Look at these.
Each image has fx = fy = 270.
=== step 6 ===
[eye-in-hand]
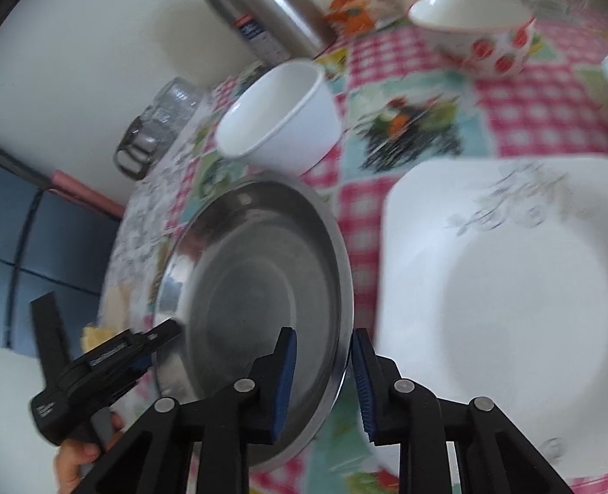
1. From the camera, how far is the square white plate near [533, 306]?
I'd say 10 cm.
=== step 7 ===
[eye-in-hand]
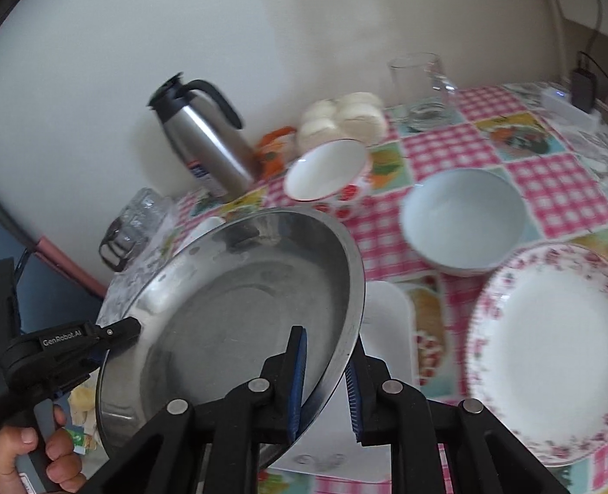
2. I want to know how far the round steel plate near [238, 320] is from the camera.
Around 19 cm.
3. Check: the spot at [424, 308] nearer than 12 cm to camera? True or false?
False
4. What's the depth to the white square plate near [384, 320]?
It's 21 cm away.
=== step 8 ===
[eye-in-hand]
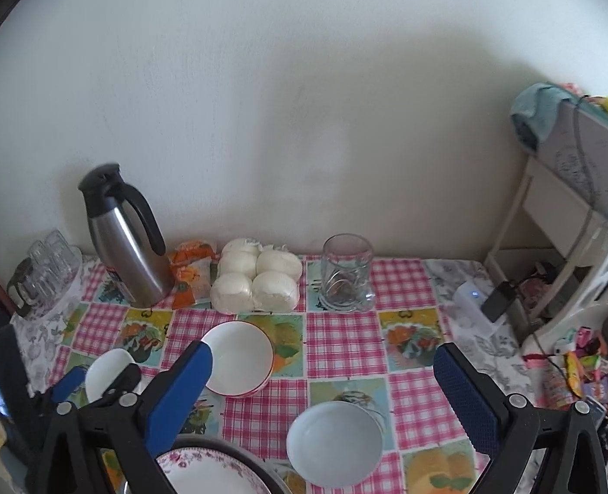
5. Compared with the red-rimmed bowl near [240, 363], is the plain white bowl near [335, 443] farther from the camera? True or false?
False
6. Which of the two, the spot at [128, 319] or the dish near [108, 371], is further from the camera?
The spot at [128, 319], by depth.
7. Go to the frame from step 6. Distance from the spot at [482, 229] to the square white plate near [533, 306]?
Roughly 5 cm.
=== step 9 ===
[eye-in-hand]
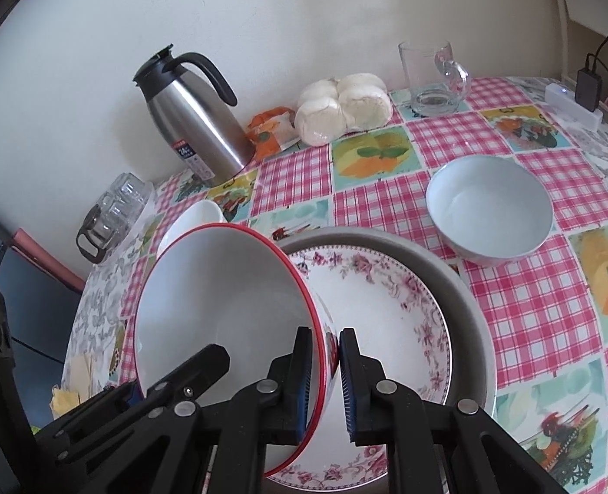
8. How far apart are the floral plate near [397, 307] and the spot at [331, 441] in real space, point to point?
Looks like 11 cm.
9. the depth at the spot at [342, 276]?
That's 22 cm.
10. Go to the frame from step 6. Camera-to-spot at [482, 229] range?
Depth: 13 cm.
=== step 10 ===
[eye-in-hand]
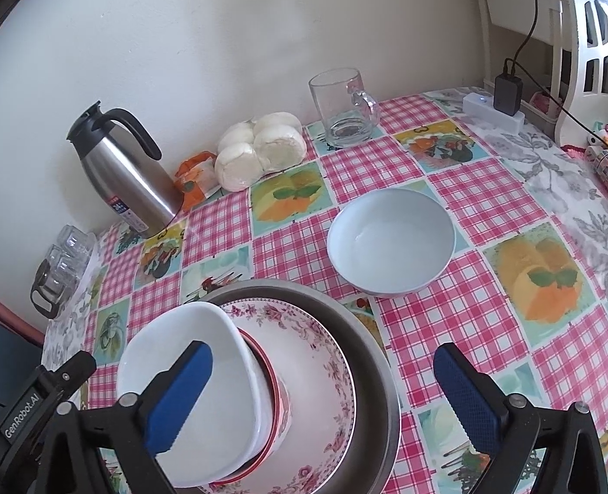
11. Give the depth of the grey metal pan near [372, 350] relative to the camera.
Depth: 17 cm.
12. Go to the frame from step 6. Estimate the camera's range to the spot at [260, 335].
About 19 cm.
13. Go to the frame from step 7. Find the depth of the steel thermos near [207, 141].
It's 45 cm away.
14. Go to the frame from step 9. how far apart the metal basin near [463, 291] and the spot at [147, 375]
20 cm or so.
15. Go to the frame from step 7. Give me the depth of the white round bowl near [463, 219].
I'd say 22 cm.
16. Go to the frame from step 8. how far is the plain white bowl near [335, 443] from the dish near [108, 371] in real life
Straight line: 38 cm.
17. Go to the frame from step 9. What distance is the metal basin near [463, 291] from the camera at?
The camera is 15 cm from the metal basin near [463, 291].
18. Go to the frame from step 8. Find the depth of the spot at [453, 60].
Looks like 32 cm.
